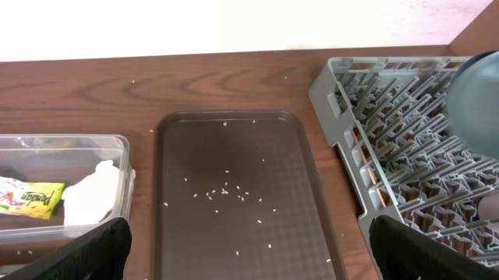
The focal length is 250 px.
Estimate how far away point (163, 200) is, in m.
0.424
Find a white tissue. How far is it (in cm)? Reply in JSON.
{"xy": [89, 197], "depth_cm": 38.2}
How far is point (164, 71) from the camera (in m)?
0.568
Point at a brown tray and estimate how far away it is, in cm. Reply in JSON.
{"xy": [255, 148], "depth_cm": 50.6}
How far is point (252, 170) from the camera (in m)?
0.480
